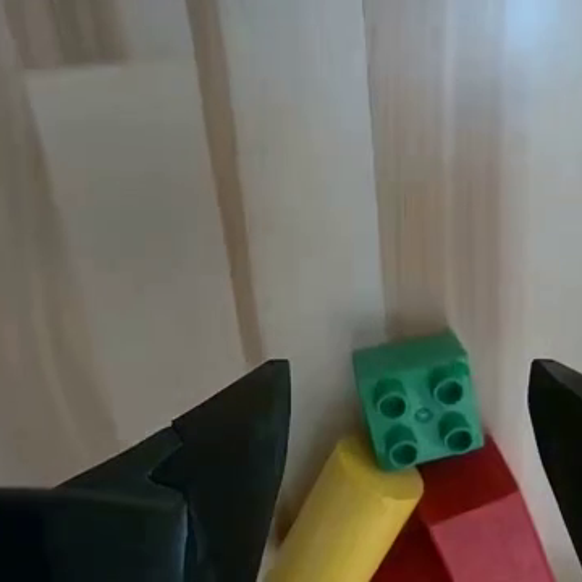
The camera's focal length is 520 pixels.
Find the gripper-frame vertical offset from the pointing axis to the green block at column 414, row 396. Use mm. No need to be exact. 24 millimetres down.
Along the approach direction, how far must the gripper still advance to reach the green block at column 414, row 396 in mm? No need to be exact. 33 millimetres.
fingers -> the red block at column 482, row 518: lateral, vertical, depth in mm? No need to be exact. 26 millimetres to the right, 61 millimetres down and 25 millimetres forward.
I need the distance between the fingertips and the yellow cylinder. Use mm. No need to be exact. 68 millimetres.
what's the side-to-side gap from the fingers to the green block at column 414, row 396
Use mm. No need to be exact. 5 millimetres to the right.
